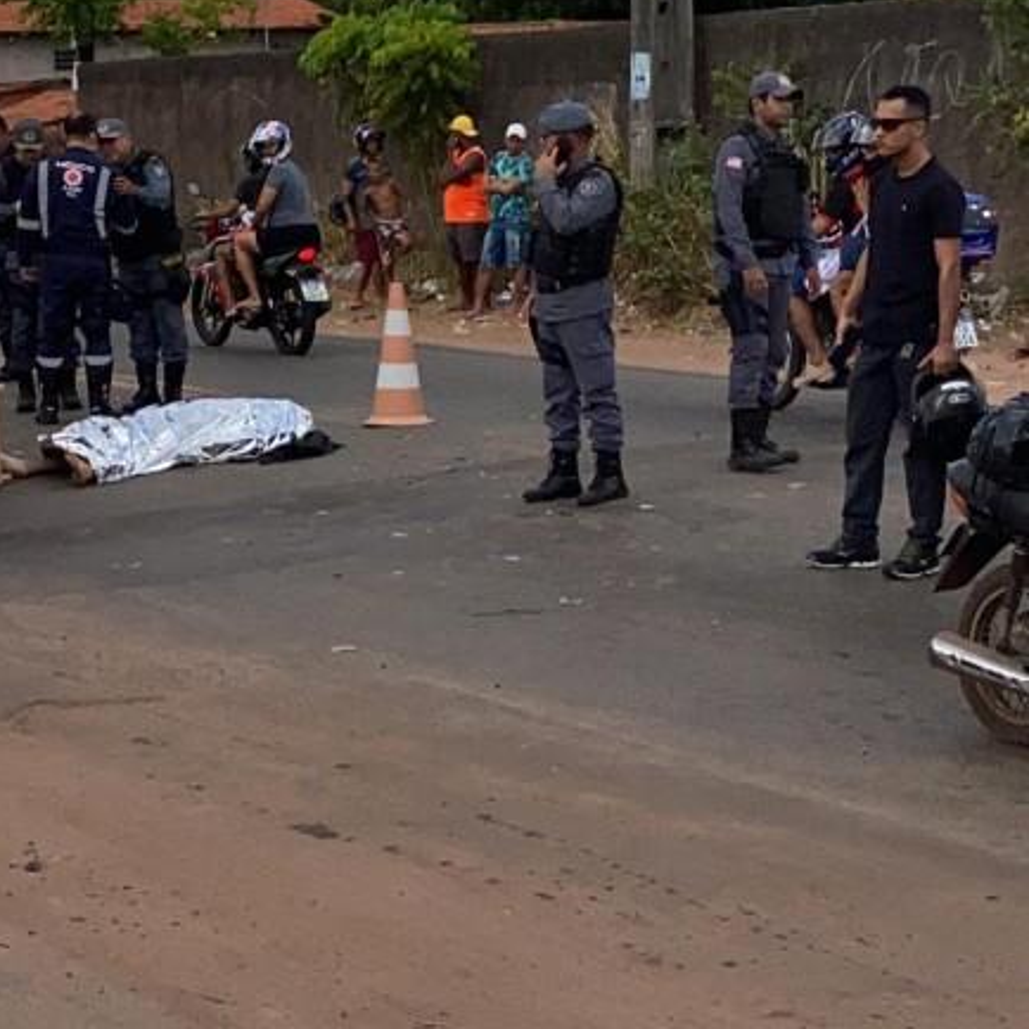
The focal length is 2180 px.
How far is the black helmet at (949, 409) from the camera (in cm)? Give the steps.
Endpoints: (948, 372), (948, 463)
True size: about 29.8 cm
Size in pixels = 463 - 372 = 91 px
Depth = focal length * true size / size in pixels = 2180 * 29.8 / 91 = 713.9 cm
